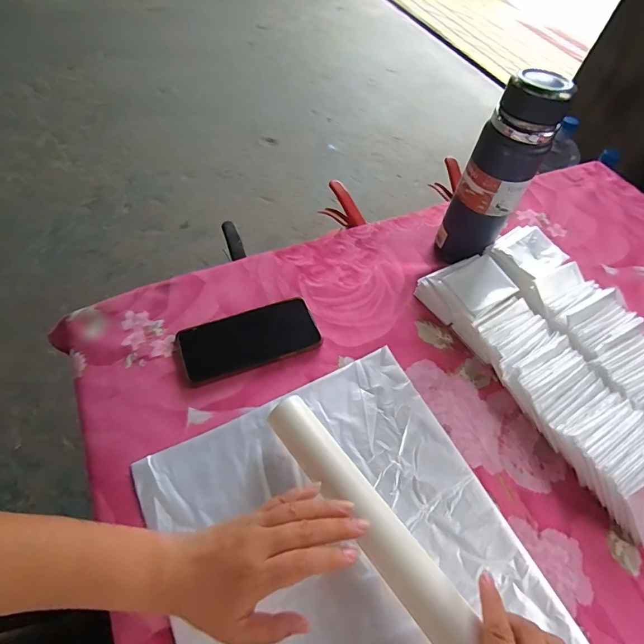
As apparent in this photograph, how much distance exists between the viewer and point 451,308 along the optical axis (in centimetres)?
50.4

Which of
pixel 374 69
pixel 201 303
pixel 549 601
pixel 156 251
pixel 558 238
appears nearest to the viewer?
pixel 549 601

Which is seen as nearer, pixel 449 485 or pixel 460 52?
pixel 449 485

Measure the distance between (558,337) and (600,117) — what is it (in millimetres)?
1356

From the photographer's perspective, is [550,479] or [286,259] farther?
[286,259]

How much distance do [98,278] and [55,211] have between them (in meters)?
0.271

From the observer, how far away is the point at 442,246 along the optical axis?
57.7 centimetres

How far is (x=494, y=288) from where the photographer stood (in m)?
0.489

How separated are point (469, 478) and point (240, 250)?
454 millimetres

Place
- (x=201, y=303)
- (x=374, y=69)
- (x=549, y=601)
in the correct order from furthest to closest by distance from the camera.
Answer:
1. (x=374, y=69)
2. (x=201, y=303)
3. (x=549, y=601)

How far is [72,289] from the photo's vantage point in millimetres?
1144

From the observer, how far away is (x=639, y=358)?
448mm

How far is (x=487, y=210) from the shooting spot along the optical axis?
493 millimetres

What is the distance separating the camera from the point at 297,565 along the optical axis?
27.0cm

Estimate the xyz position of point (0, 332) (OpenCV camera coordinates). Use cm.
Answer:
(-81.3, 2.6, 100.9)

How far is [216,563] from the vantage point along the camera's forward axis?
10.72 inches

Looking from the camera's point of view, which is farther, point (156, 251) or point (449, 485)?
point (156, 251)

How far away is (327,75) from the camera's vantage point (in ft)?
6.644

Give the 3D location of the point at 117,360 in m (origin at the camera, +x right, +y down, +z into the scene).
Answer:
(-0.235, 0.044, 0.457)

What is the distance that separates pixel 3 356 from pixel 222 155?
3.556 ft

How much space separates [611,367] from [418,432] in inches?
8.98

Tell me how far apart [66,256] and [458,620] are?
131.4 cm

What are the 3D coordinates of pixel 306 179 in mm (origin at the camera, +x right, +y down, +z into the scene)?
(-60, -538, 1503)
